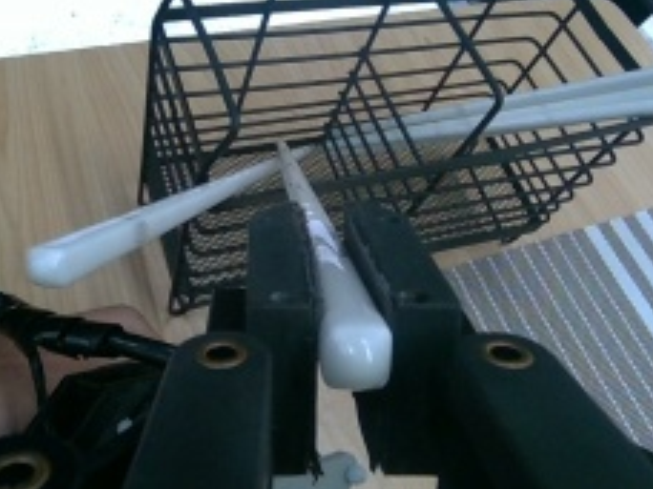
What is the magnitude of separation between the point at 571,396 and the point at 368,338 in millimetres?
23

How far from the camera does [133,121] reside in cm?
34.7

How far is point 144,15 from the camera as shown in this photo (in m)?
1.24

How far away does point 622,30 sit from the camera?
1.724ft

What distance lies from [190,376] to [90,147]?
29.8 centimetres

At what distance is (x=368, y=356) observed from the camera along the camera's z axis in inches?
3.01

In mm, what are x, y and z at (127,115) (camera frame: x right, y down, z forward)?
(-115, -74, 348)

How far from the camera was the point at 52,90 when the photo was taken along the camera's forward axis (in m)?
0.34

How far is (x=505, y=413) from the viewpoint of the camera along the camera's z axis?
0.06m

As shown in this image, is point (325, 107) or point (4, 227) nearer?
point (4, 227)

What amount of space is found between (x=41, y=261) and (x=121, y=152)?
9.91 inches

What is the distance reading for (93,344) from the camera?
0.527ft

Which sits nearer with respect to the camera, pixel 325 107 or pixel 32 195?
pixel 32 195

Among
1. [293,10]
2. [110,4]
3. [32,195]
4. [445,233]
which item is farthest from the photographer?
[110,4]

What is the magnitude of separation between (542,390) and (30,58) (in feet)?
1.20

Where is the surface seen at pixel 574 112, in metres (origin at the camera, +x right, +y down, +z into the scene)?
(0.104, -0.056, 0.272)

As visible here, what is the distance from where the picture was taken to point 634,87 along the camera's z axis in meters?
0.26
